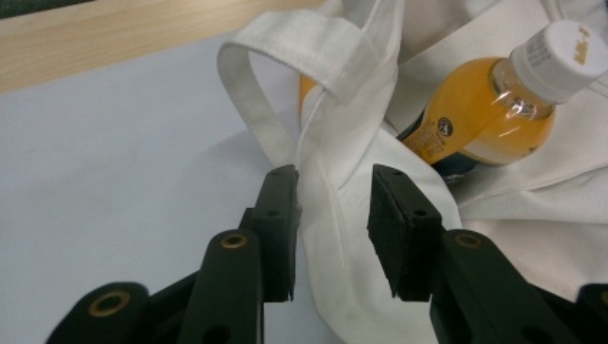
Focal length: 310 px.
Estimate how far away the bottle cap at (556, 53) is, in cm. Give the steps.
True size ≈ 2.9 cm
Endpoints: (541, 31), (582, 88)
Size in pixels = sqrt((582 - 541)^2 + (88 - 31)^2) = 70 px
Distance = focal length * true size / size in pixels = 310 * 2.9 / 70 = 12.8 cm
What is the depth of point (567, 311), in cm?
5.9
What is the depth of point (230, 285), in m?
0.06
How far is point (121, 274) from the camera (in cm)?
21.3
